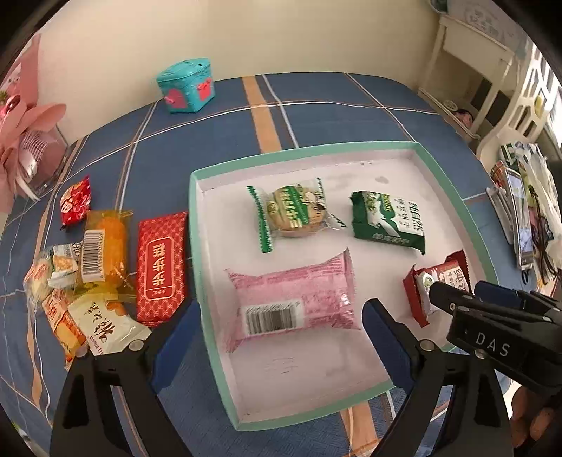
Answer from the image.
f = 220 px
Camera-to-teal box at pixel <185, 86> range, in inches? Around 9.8 inches
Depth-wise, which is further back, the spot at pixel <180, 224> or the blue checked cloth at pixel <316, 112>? The blue checked cloth at pixel <316, 112>
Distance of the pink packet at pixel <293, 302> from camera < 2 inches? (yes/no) No
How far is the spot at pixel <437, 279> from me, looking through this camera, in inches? Around 6.0 inches
